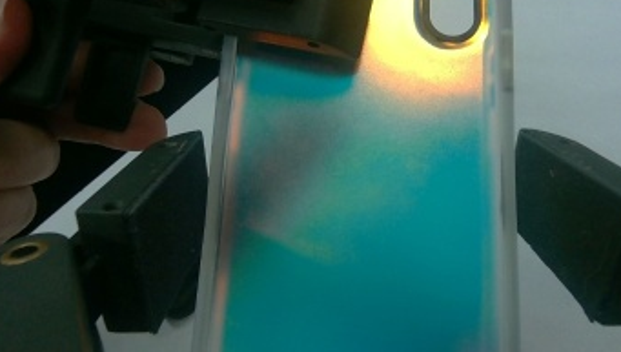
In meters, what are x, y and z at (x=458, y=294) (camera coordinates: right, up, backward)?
(0.031, -0.025, -0.084)

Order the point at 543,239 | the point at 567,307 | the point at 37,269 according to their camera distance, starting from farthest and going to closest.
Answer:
the point at 567,307, the point at 543,239, the point at 37,269

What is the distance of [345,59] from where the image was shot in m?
0.090

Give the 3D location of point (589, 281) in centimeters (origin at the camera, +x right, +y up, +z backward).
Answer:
(5.1, -1.9, -7.0)

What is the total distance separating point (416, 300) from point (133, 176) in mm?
62

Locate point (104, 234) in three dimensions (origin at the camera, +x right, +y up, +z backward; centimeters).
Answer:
(-3.3, -0.9, -6.5)

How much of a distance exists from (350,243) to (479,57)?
5.2 cm

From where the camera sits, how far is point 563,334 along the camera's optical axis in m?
0.132

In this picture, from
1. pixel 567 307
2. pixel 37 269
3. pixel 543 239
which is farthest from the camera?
pixel 567 307

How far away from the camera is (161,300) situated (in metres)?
0.075

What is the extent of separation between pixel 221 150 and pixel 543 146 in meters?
0.071

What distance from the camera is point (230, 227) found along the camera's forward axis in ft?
0.297

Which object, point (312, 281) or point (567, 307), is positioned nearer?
point (312, 281)

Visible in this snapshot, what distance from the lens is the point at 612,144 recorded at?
171mm

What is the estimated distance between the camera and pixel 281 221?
8.9 centimetres

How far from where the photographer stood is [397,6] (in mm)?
91

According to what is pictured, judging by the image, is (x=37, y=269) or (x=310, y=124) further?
(x=310, y=124)

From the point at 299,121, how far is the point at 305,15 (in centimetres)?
2.4

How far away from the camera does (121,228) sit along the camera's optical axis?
0.065 m

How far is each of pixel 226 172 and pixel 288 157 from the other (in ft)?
0.048

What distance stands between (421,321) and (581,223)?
0.121 ft

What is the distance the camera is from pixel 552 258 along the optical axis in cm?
8.0

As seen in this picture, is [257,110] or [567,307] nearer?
[257,110]
